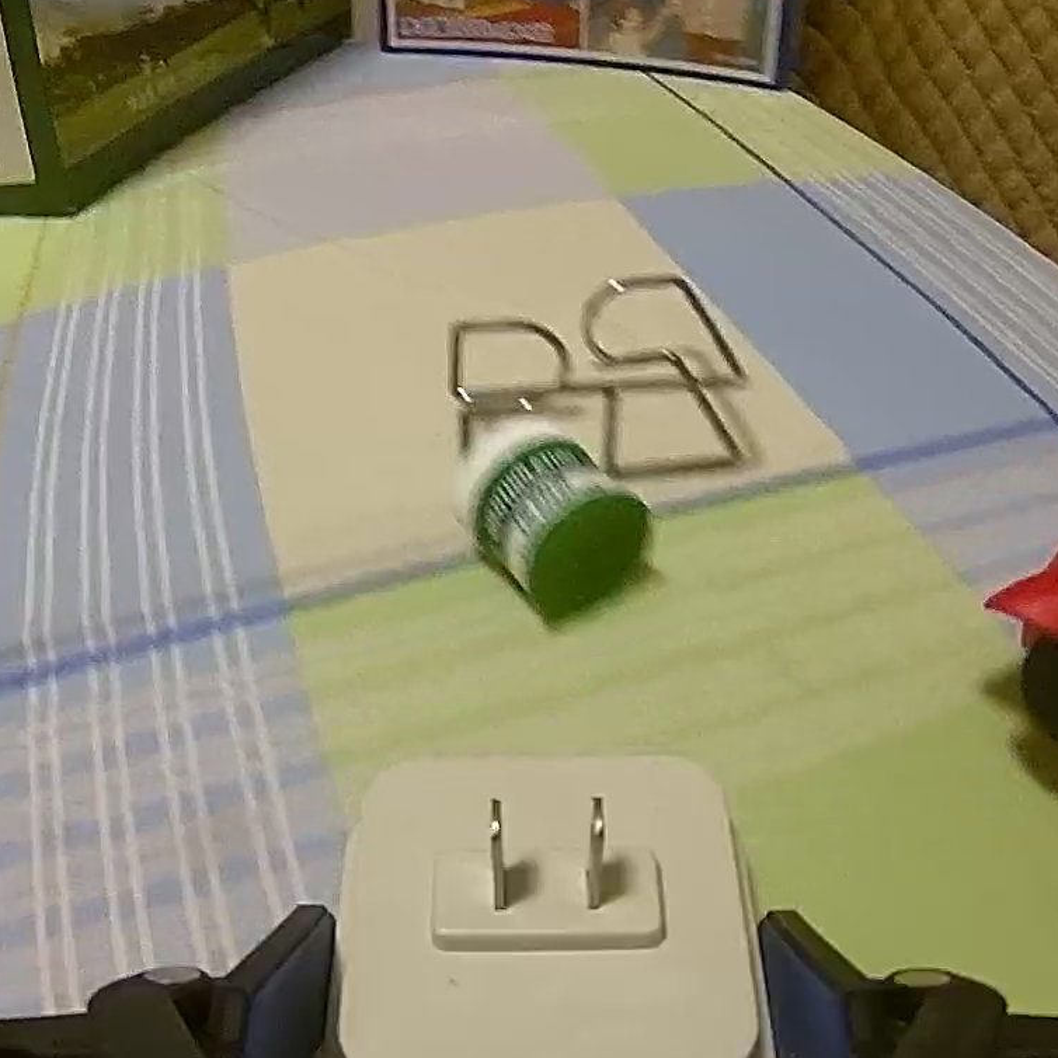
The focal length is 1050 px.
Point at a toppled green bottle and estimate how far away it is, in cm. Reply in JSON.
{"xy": [557, 521], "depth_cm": 20.7}
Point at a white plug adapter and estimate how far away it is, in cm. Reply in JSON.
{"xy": [546, 949], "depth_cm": 13.3}
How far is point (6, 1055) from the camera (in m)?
0.085
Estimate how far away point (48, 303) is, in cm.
32.2
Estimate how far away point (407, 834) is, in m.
0.147
